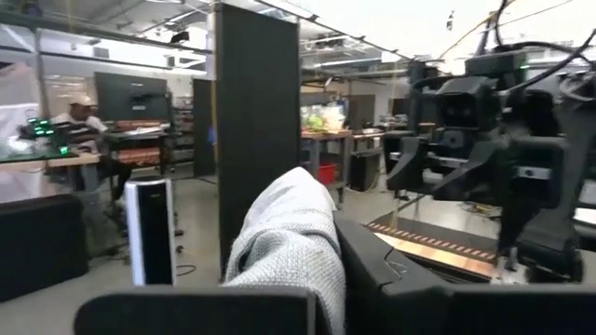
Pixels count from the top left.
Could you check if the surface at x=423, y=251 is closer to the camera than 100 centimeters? yep
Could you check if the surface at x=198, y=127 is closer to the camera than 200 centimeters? nope
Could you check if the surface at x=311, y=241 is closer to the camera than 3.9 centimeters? nope
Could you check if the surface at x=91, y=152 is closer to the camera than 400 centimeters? yep
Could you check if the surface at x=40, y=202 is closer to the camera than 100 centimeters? nope
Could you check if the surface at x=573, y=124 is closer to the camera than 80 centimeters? yep
